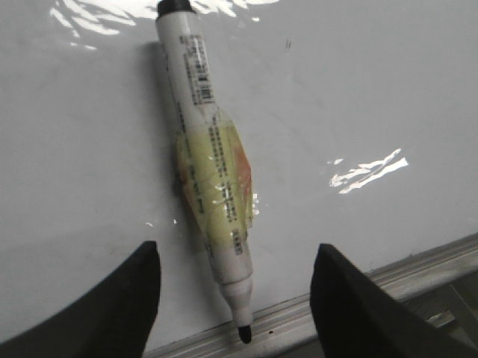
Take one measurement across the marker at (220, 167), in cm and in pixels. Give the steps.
Physical size ~ 2.8 cm
Endpoints: (181, 177), (247, 161)
Size in the image = sqrt((247 - 181)**2 + (177 - 161)**2) = 68 px
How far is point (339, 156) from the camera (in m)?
0.184
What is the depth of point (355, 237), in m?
0.186
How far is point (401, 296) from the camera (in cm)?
18.9
